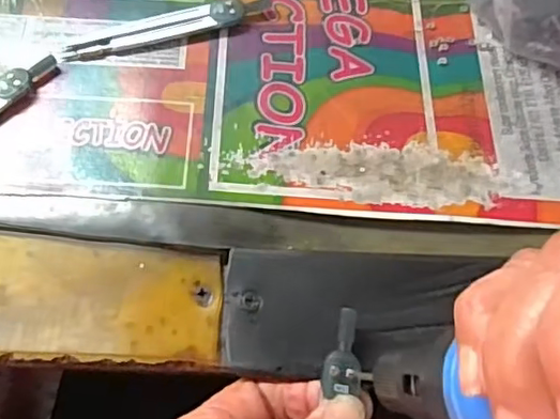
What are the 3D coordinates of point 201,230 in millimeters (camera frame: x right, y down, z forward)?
(-35, 9, 279)

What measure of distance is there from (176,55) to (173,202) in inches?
3.34

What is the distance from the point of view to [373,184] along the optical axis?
0.967 ft

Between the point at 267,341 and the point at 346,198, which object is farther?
the point at 346,198

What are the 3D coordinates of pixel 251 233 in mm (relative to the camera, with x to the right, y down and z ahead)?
(-14, 10, 282)

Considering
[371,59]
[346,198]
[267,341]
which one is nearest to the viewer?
[267,341]

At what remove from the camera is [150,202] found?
277mm

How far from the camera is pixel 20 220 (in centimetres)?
27.1

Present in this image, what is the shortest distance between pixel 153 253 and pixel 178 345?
40 mm

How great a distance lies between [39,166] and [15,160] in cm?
1.2

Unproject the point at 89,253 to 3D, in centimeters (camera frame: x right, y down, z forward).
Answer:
(-8.4, 1.9, 27.1)

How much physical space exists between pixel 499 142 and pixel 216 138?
0.450 feet

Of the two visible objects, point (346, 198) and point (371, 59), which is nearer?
point (346, 198)

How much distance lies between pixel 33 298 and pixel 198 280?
70 millimetres

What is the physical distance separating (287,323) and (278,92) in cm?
11.4

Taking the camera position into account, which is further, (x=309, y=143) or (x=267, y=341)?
(x=309, y=143)

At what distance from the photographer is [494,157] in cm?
30.7

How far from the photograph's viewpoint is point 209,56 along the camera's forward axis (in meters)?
0.314

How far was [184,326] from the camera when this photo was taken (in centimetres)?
26.7

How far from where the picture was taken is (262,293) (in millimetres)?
266

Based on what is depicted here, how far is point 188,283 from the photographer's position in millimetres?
273

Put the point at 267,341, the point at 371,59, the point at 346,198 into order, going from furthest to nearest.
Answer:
1. the point at 371,59
2. the point at 346,198
3. the point at 267,341

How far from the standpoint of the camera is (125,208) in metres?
0.275
